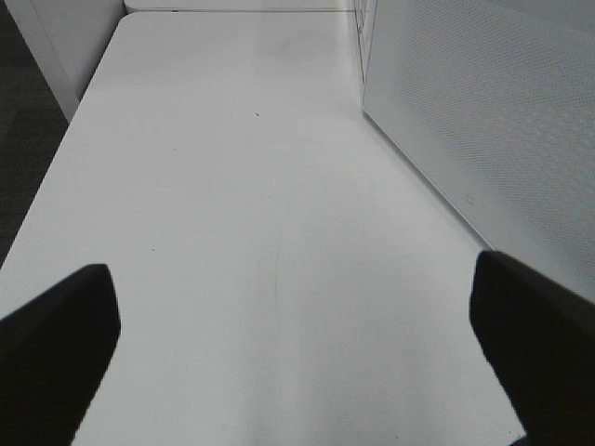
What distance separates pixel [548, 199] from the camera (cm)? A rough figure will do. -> Around 33cm.
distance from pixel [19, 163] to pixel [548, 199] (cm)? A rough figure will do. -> Around 161cm.
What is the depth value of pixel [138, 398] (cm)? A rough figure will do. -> Around 34cm.
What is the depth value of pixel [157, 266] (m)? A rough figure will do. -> Around 0.41m.
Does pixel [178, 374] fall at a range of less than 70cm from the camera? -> Yes.
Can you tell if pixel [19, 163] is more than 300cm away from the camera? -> No.
